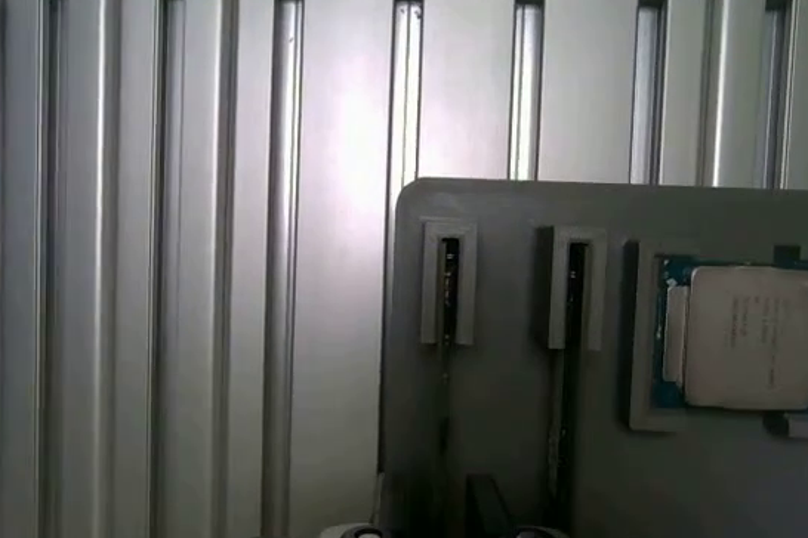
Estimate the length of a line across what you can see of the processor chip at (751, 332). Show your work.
Actual span ≈ 4.2 cm
Opposite edges: (748, 408), (755, 266)
Span in the image = √((755 − 748)² + (408 − 266)²) = 142 px
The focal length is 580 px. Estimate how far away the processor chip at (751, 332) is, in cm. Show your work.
Depth = focal length × actual span / span in the image = 580 × 4.2 / 142 = 17.2 cm
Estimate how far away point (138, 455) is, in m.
0.19
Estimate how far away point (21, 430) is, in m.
0.19
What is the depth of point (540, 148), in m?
0.19
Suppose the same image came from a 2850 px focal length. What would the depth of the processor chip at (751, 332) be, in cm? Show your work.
Depth = focal length × actual span / span in the image = 2850 × 4.2 / 142 = 84.3 cm
